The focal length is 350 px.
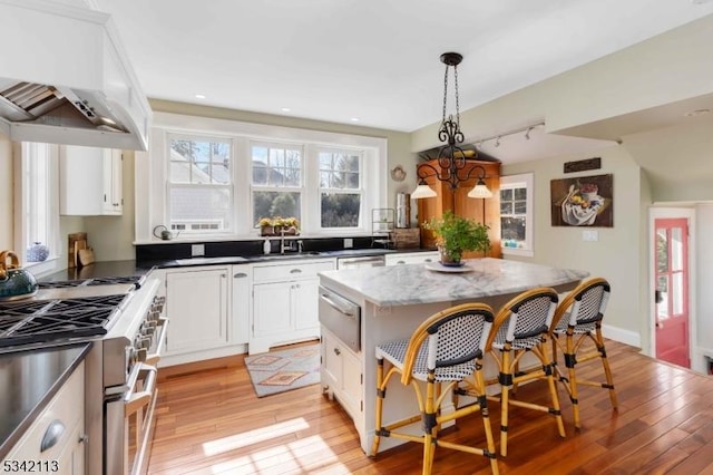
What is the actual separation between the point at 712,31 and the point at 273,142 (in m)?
3.78

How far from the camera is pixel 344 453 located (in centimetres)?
200

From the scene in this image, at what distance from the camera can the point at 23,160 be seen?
6.72 feet

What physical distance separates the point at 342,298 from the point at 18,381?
1.53m

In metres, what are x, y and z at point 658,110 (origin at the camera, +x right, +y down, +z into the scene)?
(2.09, -0.87, 2.41)

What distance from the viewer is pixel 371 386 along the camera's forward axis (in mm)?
1986

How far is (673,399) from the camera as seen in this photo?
8.21ft

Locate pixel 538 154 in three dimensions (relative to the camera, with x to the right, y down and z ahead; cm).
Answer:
(230, -105, 440)

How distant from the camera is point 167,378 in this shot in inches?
118

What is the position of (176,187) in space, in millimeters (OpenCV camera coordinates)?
(-1959, -540, 3799)

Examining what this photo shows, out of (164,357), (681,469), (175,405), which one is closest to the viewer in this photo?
(681,469)

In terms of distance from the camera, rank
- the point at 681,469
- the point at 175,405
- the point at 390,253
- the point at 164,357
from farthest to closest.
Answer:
the point at 390,253
the point at 164,357
the point at 175,405
the point at 681,469

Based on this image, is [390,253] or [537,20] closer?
[537,20]

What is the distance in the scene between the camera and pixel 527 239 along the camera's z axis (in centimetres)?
472

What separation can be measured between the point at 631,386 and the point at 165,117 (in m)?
4.80

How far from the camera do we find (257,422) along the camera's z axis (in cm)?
232

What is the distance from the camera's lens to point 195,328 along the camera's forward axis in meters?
3.22

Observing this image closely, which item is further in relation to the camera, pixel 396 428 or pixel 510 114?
pixel 510 114

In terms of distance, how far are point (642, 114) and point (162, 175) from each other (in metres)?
4.24

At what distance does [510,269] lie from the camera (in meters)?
2.79

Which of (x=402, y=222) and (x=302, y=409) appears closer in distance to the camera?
(x=302, y=409)

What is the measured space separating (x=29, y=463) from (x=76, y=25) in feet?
4.33

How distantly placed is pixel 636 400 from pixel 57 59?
3736mm
